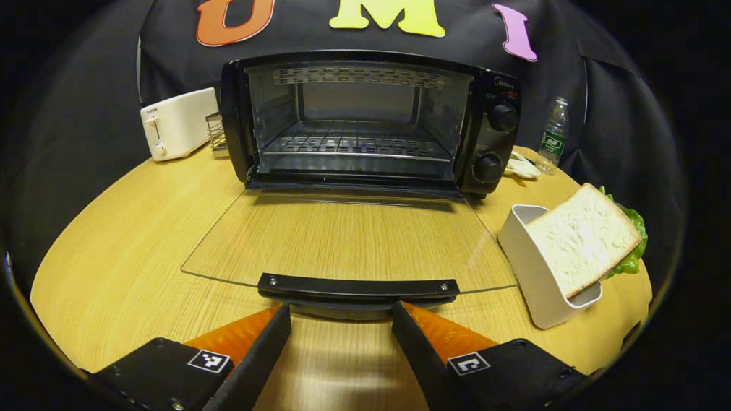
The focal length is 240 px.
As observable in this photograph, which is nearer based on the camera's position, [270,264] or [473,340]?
[473,340]

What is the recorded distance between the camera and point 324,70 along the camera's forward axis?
0.734 ft

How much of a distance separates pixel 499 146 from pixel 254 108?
11.23 inches

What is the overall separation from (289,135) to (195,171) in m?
0.194

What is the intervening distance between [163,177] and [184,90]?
0.422 m

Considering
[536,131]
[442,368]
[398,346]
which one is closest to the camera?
[442,368]

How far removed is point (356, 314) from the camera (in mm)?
140

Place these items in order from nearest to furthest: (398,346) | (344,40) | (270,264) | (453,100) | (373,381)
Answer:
(373,381), (398,346), (270,264), (453,100), (344,40)

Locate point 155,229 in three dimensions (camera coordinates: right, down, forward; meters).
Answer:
(-0.261, 0.032, 0.196)

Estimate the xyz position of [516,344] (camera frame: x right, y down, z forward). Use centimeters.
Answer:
(6.8, 6.7, 6.6)

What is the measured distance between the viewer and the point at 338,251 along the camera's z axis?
0.660ft

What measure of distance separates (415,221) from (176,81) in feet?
2.667

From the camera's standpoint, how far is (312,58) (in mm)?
176

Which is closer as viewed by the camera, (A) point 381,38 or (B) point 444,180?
(B) point 444,180

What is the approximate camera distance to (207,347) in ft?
0.219

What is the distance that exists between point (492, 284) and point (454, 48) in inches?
26.80

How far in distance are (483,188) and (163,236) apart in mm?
395

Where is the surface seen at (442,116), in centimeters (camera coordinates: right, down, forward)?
(10.6, -13.6, 27.8)

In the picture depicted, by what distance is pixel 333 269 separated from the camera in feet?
0.601

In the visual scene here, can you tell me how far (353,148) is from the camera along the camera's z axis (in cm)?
29.0

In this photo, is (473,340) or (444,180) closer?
(473,340)

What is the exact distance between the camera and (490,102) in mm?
195

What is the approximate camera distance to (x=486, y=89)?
18.8cm
